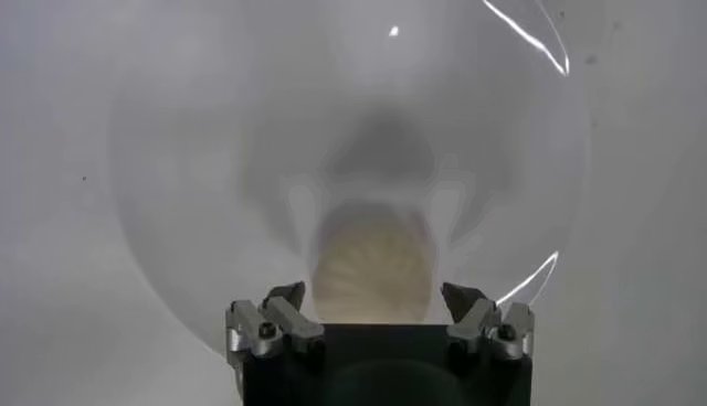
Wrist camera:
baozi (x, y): (372, 271)
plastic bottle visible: Nope.
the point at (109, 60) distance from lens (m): 0.241
